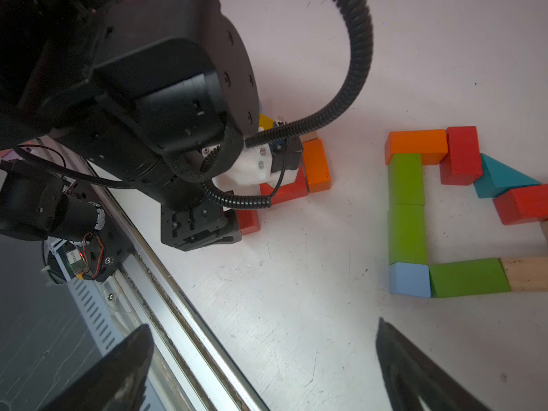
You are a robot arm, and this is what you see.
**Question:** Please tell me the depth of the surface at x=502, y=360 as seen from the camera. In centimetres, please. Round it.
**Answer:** Approx. 23 centimeters.

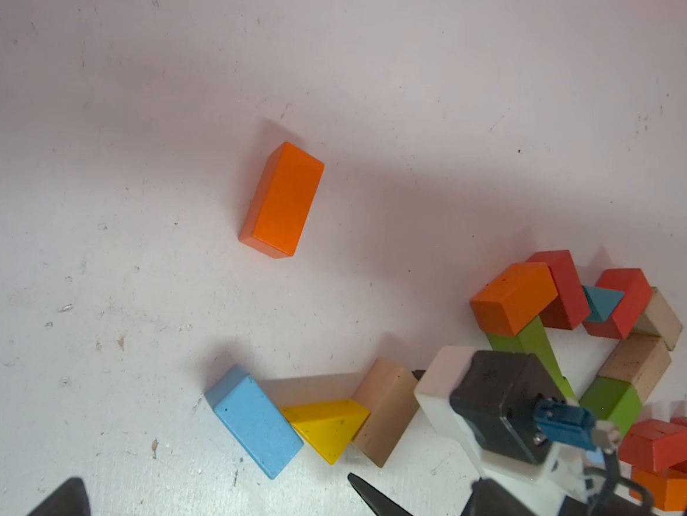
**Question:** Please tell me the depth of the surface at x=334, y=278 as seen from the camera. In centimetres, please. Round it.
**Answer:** Approx. 29 centimeters.

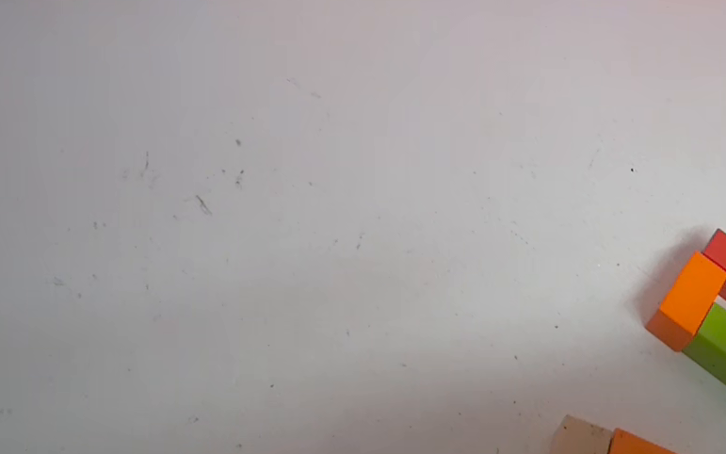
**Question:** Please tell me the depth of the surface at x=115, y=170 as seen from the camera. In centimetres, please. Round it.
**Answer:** Approx. 50 centimeters.

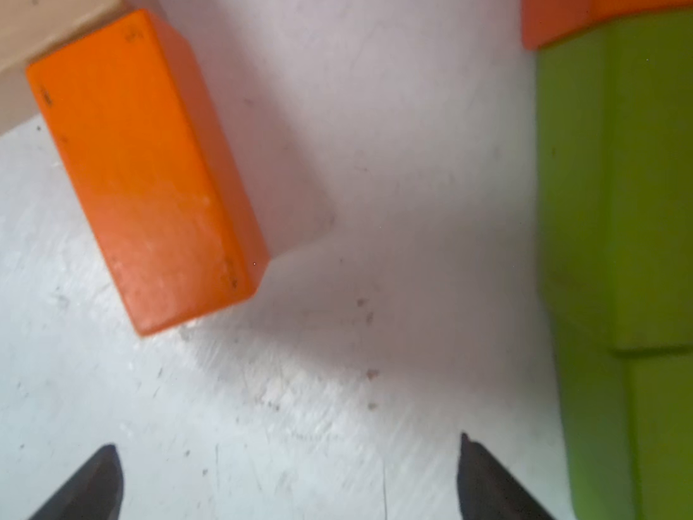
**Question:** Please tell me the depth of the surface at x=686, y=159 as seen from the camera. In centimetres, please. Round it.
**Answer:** Approx. 9 centimeters.

